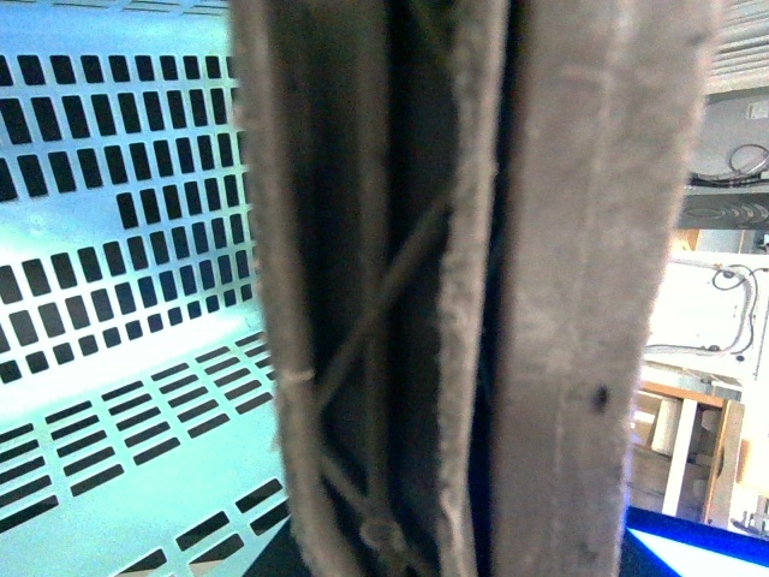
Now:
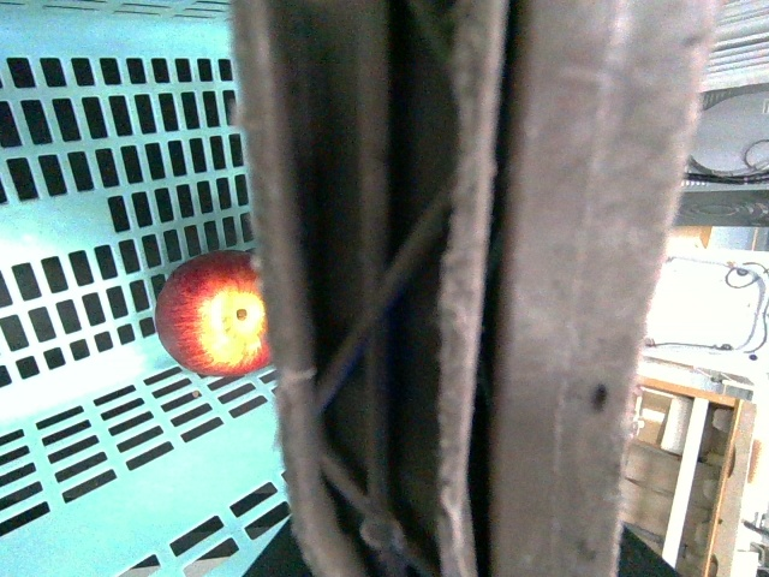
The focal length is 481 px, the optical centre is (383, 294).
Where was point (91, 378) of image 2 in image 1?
[81, 381]
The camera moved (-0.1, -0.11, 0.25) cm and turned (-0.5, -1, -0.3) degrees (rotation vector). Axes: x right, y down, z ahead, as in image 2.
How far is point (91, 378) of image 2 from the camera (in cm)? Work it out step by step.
Match in image 1: (81, 381)
Lens distortion: small
Without the rotation = (81, 381) rotated by (0.5, 1, 0.3) degrees = (93, 374)
Disparity in y = 374 - 378 = -4 px, too small to triangulate
Depth ≈ 28.3 cm
